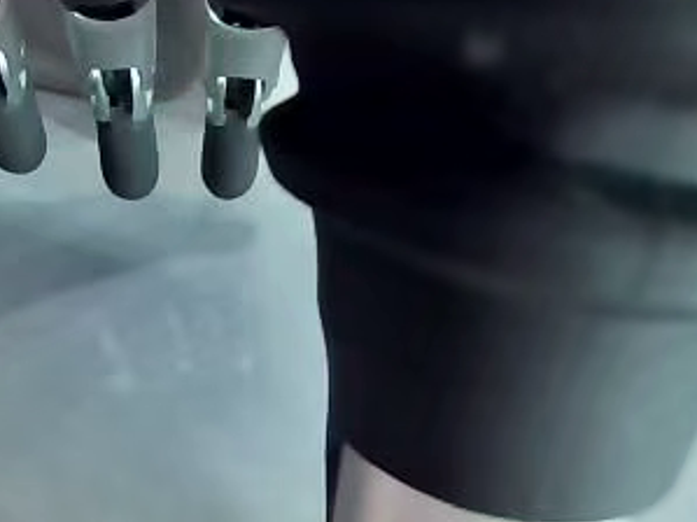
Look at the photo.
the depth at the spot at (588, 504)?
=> 6.6 centimeters.
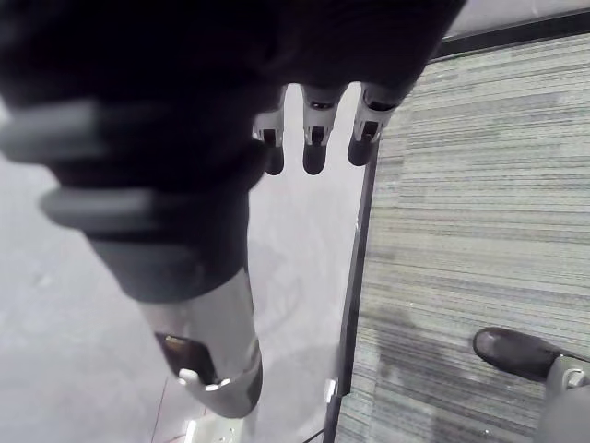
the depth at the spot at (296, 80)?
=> 5.3 centimeters.
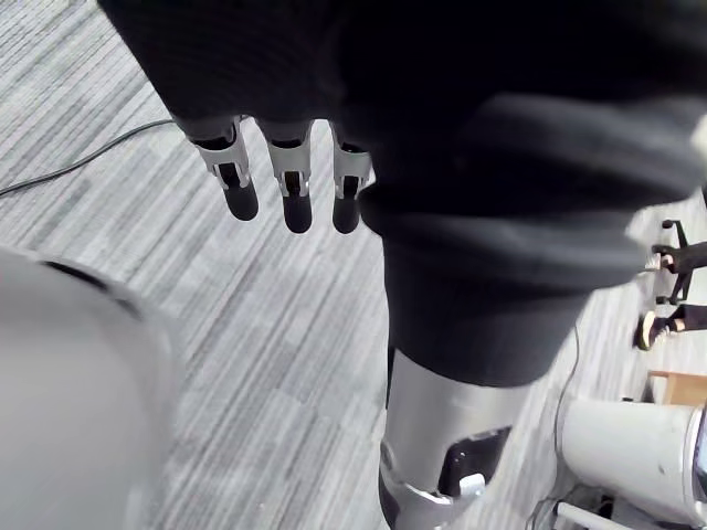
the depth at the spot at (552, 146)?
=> 4.4 centimeters.
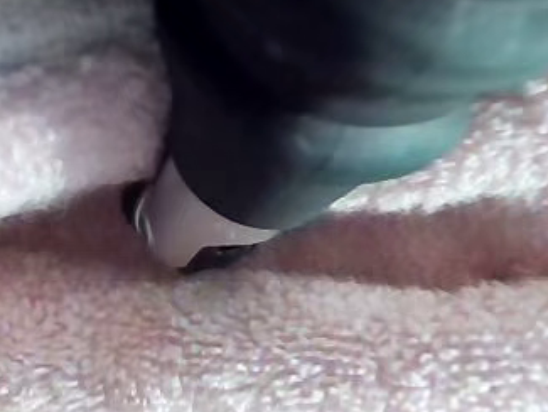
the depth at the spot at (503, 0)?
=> 6.7 centimeters.
